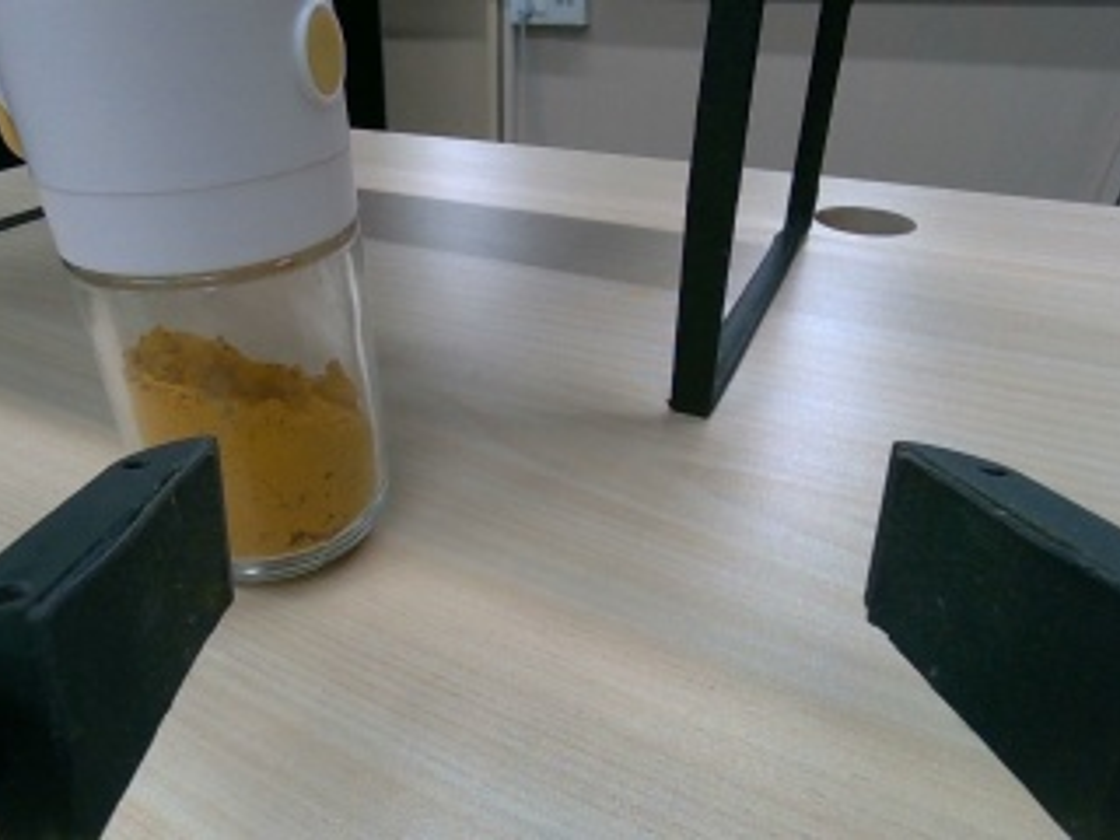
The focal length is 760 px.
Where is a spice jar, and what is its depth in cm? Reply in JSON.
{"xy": [215, 299], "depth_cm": 16.1}
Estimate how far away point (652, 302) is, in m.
0.345
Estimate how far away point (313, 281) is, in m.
0.169
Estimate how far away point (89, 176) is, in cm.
14.8
